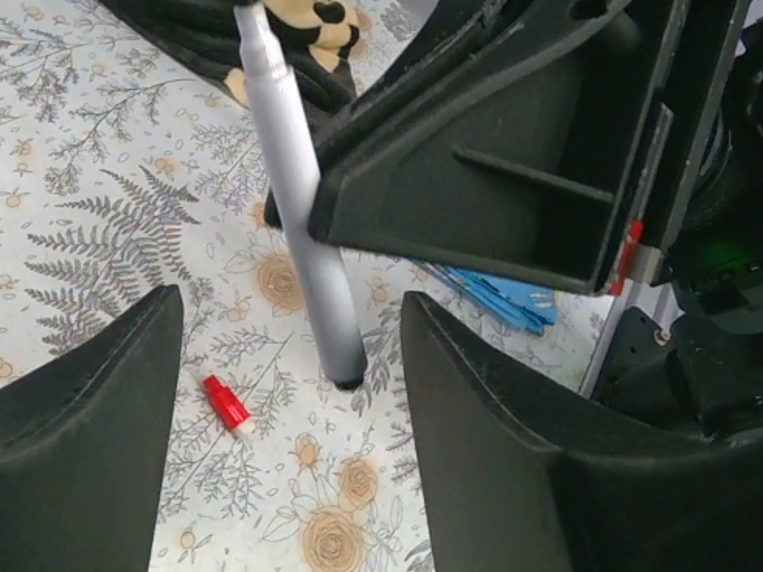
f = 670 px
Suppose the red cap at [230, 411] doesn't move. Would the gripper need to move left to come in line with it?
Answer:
Yes
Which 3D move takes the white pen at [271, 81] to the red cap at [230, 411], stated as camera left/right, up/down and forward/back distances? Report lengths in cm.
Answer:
left: 3.9; down: 13.9; forward: 29.1
